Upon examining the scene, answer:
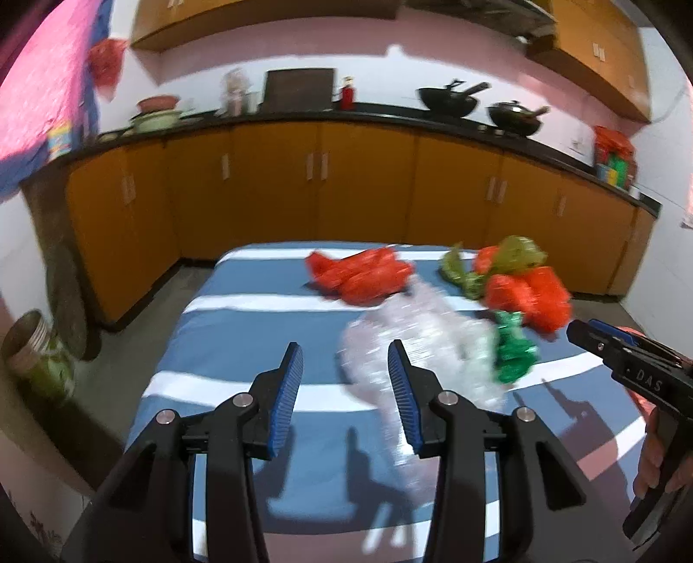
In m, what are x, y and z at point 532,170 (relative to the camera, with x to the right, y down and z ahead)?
(0.822, -0.490, 0.893)

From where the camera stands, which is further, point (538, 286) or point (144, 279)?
point (144, 279)

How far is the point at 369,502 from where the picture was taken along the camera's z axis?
0.13 meters

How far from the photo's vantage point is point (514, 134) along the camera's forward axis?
1029 mm

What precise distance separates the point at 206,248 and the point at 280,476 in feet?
4.22

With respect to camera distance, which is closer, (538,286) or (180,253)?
(538,286)

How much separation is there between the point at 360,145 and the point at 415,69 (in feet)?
2.64

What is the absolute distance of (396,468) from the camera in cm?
15.5

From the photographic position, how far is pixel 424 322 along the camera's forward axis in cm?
22.7

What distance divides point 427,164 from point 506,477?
3.523 feet

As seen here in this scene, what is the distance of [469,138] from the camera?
34.34 inches

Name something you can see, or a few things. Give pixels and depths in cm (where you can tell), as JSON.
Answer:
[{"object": "clear plastic wrap", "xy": [416, 347]}, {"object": "red bag", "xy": [360, 273], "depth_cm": 30.6}, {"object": "striped tabletop", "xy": [243, 338], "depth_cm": 26.1}, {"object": "green wrapper", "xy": [513, 351], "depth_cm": 19.8}]

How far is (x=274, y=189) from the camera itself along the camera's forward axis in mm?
1041

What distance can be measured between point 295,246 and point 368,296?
0.647 feet

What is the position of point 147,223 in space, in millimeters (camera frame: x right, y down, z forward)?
(-899, -263, 945)

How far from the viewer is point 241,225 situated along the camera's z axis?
1.13m

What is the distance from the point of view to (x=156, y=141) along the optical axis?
34.20 inches

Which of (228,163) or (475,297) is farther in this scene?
(228,163)
